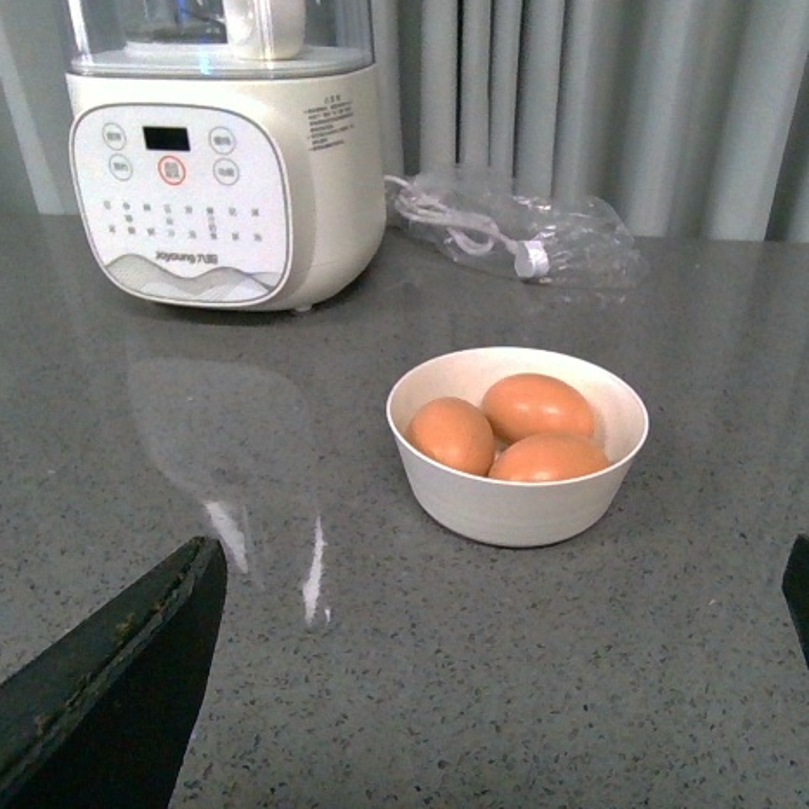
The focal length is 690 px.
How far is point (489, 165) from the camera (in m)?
0.683
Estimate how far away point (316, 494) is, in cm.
33.6
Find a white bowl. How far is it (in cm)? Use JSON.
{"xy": [498, 513], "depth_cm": 28.4}
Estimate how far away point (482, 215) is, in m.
0.651
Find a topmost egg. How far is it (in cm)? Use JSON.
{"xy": [525, 402], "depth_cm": 33.6}
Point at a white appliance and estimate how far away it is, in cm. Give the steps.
Position in the image: (224, 141)
Edge pixels: (71, 143), (378, 143)
Apparent span = 378 − 71 = 307 px
True span ≈ 20.7 cm
Depth = focal length × true span ÷ apparent span = 690 × 20.7 ÷ 307 = 46.5 cm
